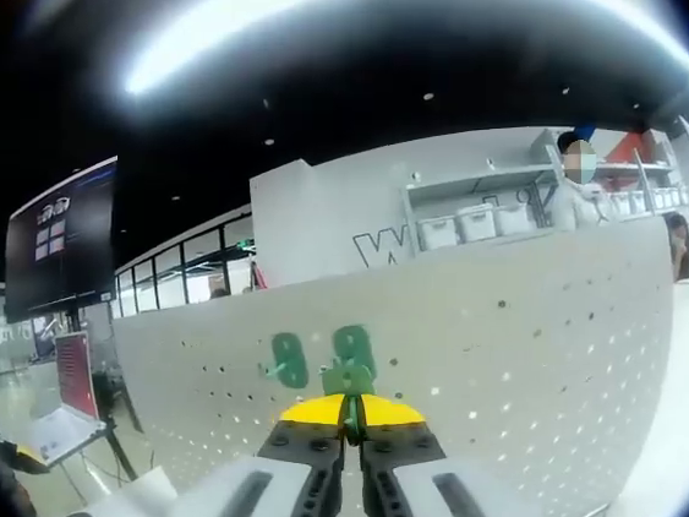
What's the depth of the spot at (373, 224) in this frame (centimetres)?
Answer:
270.1 centimetres.
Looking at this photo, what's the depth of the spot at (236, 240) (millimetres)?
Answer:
3807 millimetres.
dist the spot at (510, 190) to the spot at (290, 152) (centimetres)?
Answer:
241.9 centimetres.
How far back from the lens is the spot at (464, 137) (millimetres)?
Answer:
2448 millimetres.
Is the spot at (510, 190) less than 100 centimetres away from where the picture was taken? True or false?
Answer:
False.
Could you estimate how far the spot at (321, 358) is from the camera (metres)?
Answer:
0.173 metres.
